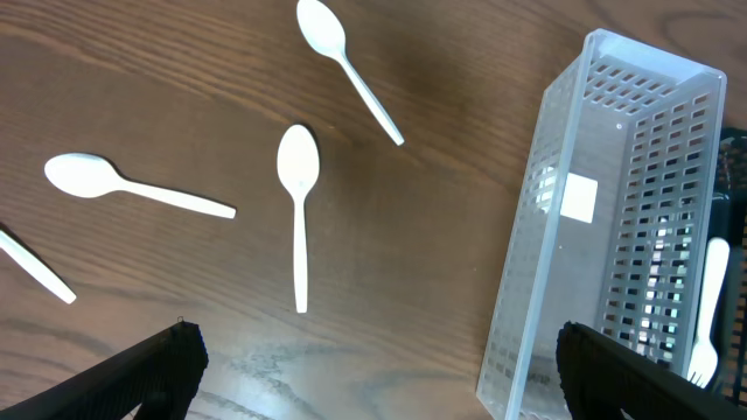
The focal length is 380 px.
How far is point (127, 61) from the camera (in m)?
0.351
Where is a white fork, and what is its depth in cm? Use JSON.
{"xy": [704, 357], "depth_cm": 36.4}
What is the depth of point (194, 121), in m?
0.350
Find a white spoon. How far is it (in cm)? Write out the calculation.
Pixel: (297, 151)
Edges: (298, 125), (298, 312)
Apparent span = 312 − 125 = 187 px
Actual span ≈ 17.0 cm
Distance from the camera = focal length × actual span / apparent span = 380 × 17.0 / 187 = 34.5 cm
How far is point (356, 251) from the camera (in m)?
0.352
